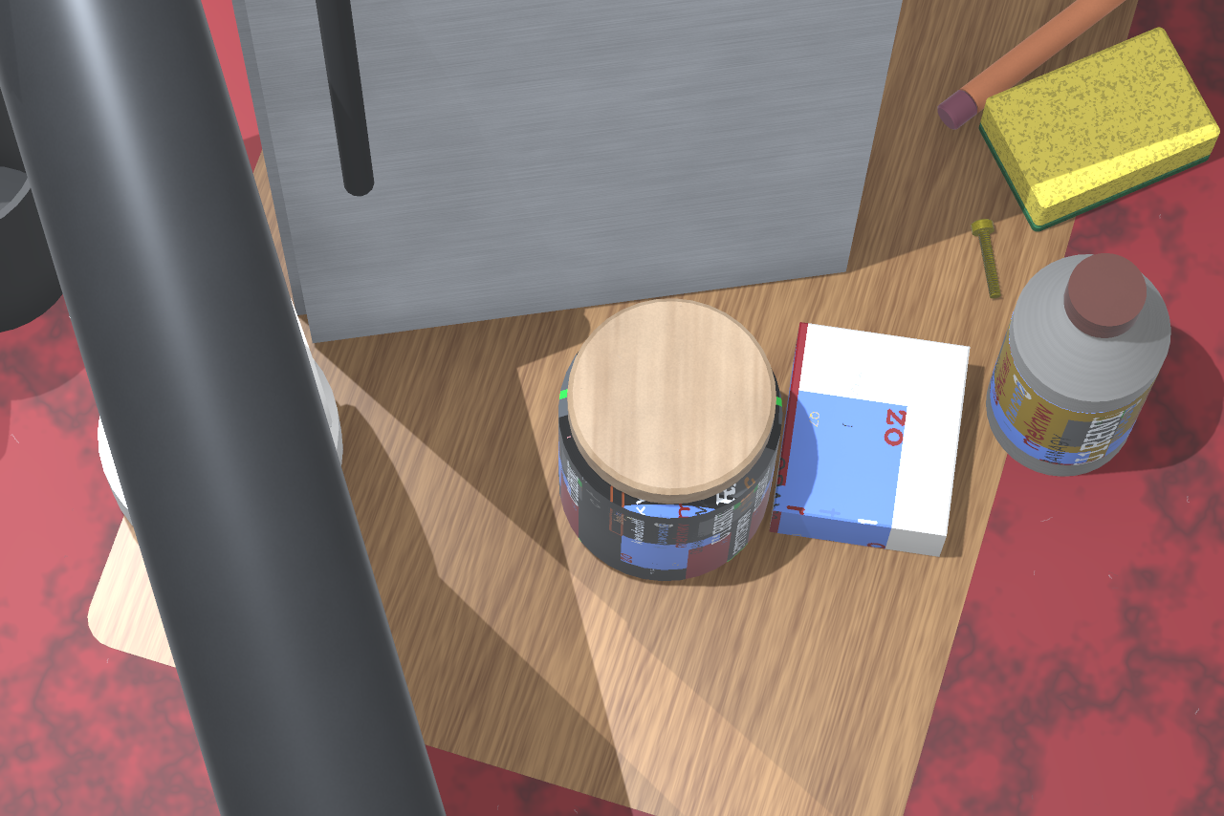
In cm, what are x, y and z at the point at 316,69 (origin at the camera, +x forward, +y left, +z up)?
(119.3, 10.3, 11.8)

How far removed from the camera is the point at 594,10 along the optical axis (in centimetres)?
118.2

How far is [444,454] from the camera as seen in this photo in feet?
4.686

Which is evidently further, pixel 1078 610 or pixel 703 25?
pixel 1078 610

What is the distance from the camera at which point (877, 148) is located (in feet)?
4.846

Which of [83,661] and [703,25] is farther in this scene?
[83,661]

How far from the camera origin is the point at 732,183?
1.345m

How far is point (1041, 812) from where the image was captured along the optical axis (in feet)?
4.532

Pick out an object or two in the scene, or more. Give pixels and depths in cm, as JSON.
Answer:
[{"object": "jar", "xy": [667, 439], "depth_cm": 131.4}, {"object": "bolt", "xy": [989, 262], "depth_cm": 145.3}]

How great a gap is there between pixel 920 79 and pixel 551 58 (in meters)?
0.316

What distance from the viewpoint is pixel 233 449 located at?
892 mm

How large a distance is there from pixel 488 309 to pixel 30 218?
19.4 cm

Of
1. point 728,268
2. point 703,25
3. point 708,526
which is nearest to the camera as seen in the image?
point 703,25

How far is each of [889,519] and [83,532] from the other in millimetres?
331

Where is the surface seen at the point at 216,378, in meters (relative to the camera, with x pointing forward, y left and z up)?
(0.892, 0.102, 0.008)

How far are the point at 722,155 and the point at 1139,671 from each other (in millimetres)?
280

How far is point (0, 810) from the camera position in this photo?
1376 mm

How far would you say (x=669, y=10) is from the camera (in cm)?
119.1
